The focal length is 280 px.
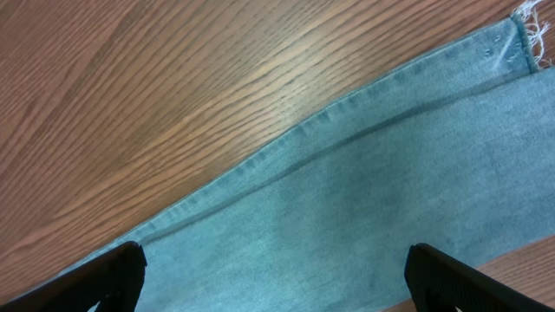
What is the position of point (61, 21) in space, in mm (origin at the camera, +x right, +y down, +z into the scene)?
(-227, -142, 295)

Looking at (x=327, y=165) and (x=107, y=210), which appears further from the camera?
(x=107, y=210)

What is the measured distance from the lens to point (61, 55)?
0.302 meters

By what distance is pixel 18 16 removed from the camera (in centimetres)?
30.4

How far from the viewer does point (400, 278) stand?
0.273m

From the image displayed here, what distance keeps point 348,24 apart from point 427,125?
0.113 meters

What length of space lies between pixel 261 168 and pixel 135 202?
0.153m

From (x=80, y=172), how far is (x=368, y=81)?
329 mm

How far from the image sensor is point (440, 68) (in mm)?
236

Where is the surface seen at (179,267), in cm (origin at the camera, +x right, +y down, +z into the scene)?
(-10.9, 12.8, 31.8)

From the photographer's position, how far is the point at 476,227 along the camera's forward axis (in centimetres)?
25.1

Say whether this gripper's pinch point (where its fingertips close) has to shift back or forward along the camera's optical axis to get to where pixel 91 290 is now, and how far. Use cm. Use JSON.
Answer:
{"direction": "back", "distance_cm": 2.6}

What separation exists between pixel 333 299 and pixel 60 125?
1.171 feet

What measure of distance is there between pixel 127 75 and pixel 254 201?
186 millimetres

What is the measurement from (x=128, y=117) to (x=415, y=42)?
28.8cm

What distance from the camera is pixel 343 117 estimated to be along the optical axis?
258 mm

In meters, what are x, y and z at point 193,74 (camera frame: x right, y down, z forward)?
(-0.081, -0.079, 0.278)

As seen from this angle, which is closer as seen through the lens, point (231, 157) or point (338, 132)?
point (338, 132)

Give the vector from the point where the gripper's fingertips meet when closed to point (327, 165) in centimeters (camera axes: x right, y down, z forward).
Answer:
(5.0, -2.5, 17.4)

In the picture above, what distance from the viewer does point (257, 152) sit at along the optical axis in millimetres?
278

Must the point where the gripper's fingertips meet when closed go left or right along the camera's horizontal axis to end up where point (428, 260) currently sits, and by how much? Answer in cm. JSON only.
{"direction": "right", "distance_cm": 4.6}

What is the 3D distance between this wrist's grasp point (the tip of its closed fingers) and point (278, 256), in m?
0.212

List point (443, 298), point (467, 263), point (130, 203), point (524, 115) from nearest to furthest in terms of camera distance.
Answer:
point (443, 298), point (524, 115), point (467, 263), point (130, 203)

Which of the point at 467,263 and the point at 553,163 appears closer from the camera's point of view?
the point at 553,163

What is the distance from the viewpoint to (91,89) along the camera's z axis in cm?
30.2

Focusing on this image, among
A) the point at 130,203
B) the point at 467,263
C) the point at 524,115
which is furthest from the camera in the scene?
the point at 130,203

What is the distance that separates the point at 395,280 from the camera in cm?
27.4
